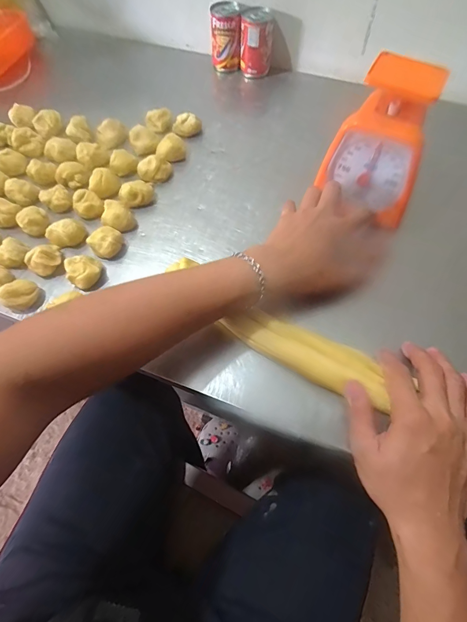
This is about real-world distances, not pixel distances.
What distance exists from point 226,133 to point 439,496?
1.796 feet

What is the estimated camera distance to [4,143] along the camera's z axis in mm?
558

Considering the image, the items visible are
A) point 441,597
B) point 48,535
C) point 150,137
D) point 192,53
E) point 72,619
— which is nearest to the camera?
point 441,597

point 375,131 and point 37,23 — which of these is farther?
point 37,23

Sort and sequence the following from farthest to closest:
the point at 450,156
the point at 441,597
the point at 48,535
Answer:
the point at 450,156, the point at 48,535, the point at 441,597

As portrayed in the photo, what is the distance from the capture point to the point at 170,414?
647 millimetres

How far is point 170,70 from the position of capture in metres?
0.673

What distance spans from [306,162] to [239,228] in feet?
0.540

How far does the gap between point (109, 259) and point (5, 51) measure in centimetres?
51.6

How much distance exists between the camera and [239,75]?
64.1cm

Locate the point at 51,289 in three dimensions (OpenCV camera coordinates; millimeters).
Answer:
(-226, -27, 435)

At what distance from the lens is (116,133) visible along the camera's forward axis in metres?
0.554

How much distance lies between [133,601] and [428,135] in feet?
2.726

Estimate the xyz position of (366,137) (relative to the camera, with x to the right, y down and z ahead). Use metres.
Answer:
(0.155, -0.203, 0.408)

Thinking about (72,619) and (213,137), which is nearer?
(72,619)

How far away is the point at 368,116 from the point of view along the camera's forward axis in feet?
1.327

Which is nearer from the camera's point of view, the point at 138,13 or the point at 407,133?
the point at 407,133

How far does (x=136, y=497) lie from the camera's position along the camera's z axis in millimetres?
520

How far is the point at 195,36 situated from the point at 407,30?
1.201ft

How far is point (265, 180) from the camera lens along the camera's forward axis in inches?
19.92

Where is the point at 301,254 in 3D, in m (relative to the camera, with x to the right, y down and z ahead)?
(0.074, -0.063, 0.385)

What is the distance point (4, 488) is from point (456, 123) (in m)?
1.414

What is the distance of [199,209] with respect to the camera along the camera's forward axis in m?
0.493
